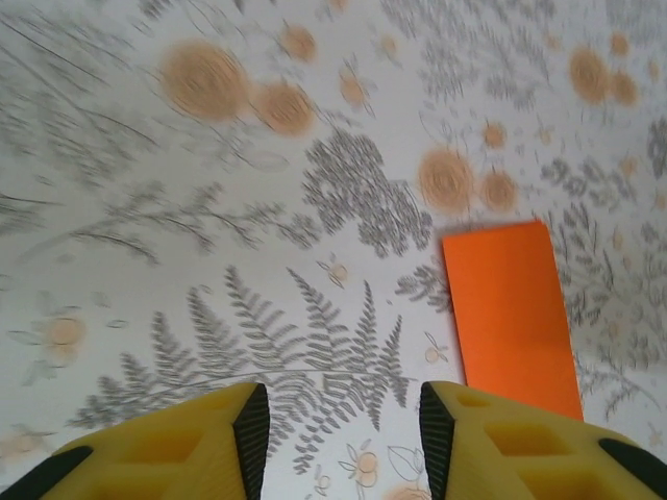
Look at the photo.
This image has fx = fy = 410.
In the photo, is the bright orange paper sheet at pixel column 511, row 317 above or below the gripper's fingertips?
above
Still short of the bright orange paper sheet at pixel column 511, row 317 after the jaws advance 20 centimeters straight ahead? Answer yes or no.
no
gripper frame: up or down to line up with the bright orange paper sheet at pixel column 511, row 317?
down
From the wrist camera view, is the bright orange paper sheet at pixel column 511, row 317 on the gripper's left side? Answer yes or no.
no
